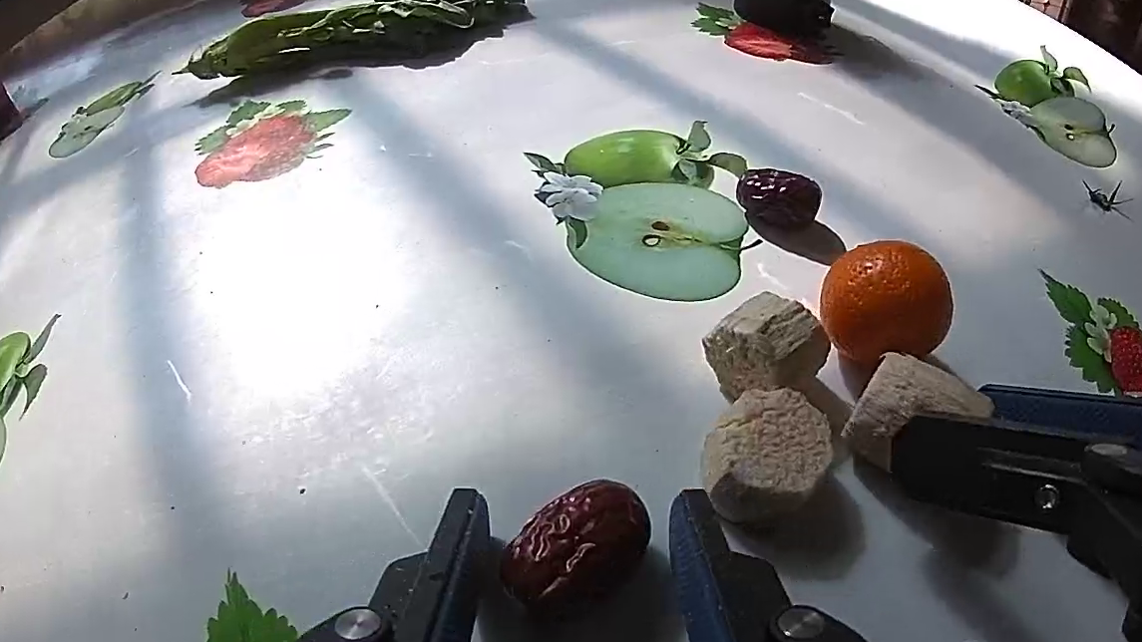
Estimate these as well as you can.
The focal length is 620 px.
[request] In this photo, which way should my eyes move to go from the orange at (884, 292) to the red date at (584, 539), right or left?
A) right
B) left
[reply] B
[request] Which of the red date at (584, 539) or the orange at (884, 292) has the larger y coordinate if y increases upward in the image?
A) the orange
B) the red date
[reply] A
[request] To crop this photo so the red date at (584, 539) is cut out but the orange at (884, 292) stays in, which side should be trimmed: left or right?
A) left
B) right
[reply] A
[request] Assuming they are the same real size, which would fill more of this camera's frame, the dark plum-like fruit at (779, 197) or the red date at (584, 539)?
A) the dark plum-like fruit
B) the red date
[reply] B
